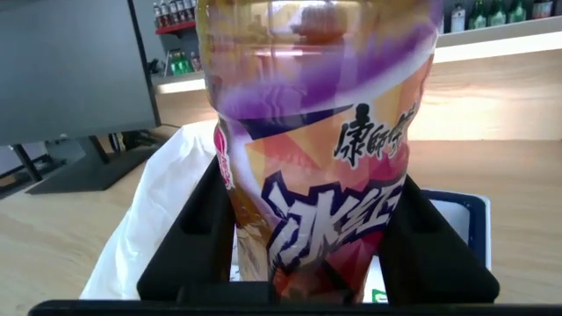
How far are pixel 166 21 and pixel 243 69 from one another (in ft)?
7.602

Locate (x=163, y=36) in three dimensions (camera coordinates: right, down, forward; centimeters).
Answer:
(-89.1, -95.3, 222.7)

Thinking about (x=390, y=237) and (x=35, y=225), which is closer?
(x=390, y=237)

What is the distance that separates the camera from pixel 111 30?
55.1 centimetres

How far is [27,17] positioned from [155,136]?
1.149 feet

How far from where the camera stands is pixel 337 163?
67mm

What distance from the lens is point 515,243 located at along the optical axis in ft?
0.959

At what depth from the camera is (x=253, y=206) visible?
0.079 meters

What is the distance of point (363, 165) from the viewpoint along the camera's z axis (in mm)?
69

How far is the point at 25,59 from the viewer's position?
624 mm

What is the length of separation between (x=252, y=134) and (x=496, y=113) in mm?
525

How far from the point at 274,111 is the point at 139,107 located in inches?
23.41

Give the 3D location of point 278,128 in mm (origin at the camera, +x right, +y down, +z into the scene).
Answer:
(0, -7, 64)

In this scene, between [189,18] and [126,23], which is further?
[189,18]

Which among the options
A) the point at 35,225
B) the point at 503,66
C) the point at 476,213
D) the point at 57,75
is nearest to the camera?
the point at 476,213

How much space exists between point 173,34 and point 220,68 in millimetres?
2429

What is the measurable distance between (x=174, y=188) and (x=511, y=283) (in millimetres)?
408

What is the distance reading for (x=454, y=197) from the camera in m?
0.266

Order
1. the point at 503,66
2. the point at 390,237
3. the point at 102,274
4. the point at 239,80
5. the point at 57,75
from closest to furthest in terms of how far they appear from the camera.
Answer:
the point at 239,80, the point at 390,237, the point at 102,274, the point at 503,66, the point at 57,75

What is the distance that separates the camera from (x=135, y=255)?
0.316 meters

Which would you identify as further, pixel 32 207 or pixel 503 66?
pixel 32 207

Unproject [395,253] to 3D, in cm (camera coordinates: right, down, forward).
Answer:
(3.3, 2.7, 8.3)

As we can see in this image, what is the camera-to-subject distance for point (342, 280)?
9.0 centimetres
